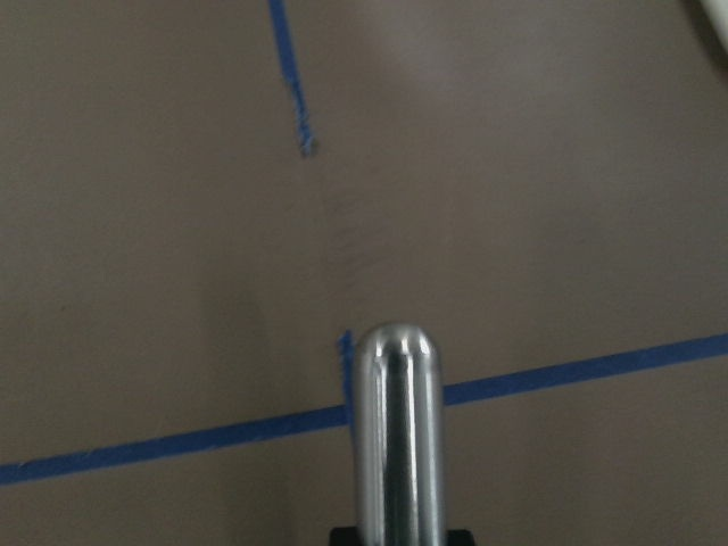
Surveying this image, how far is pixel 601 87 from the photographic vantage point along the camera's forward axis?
30.9cm

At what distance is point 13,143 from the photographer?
0.32 meters

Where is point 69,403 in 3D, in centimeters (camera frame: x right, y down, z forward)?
(-15.0, 6.5, 26.8)

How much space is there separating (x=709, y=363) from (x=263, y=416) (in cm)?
22.1

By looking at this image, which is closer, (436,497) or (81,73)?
(436,497)

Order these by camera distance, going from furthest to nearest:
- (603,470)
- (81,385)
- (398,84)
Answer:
1. (398,84)
2. (81,385)
3. (603,470)

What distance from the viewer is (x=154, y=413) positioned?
264 millimetres

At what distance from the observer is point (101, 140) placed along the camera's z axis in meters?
0.31

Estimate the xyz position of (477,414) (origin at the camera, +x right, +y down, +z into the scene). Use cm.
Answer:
(5.5, 6.7, 25.7)

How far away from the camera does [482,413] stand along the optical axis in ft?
0.84

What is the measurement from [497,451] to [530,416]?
2.3 centimetres

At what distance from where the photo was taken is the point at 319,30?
32.9 centimetres

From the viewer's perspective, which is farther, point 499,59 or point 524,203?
point 499,59

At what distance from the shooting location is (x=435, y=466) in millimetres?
132

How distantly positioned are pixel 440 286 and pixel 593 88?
0.499 feet

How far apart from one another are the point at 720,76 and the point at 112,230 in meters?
0.36

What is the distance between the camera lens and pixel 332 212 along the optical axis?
29.2cm

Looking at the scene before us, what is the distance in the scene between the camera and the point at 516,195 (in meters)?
0.29

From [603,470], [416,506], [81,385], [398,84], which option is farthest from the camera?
[398,84]

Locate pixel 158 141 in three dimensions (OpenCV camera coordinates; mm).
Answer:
(-121, -79, 312)

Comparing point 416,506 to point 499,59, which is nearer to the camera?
point 416,506

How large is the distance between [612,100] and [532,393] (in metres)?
0.18

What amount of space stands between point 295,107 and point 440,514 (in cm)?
25.0
